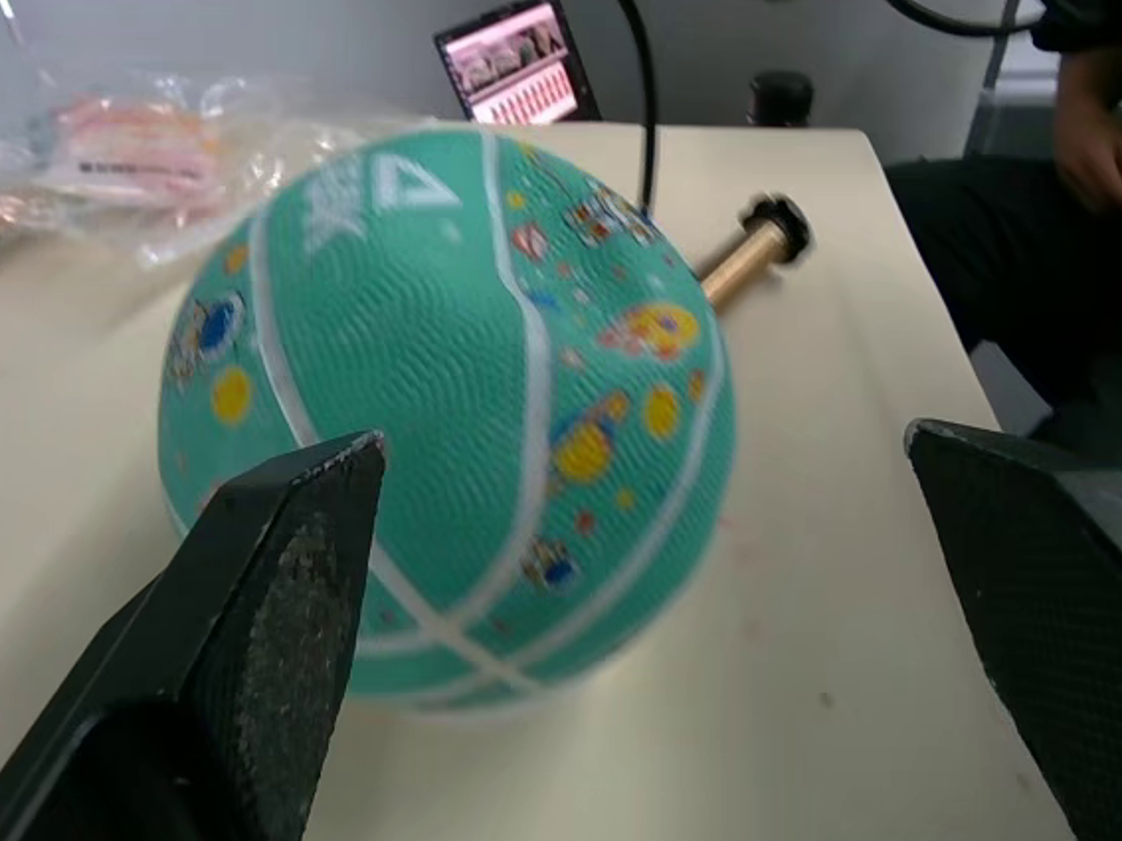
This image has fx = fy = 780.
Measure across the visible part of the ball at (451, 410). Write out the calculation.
Physical size ≈ 13.7 cm
Edge pixels: (247, 220), (662, 606)
Size in the image = √((662 - 247)² + (606 - 220)²) = 567 px
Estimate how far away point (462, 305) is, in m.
0.161
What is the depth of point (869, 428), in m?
0.369
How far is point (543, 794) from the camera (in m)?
0.238
